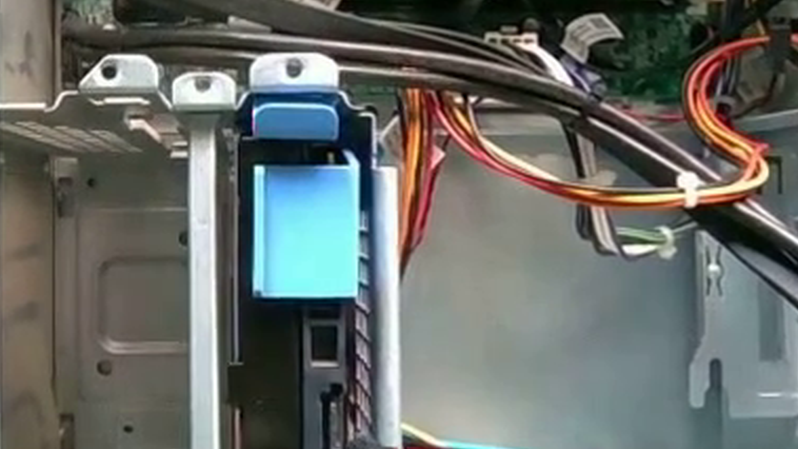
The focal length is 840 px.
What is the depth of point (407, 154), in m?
0.250
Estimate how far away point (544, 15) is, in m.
0.298
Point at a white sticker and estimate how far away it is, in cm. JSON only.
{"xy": [590, 28], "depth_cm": 29.1}
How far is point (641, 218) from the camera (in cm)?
31.4
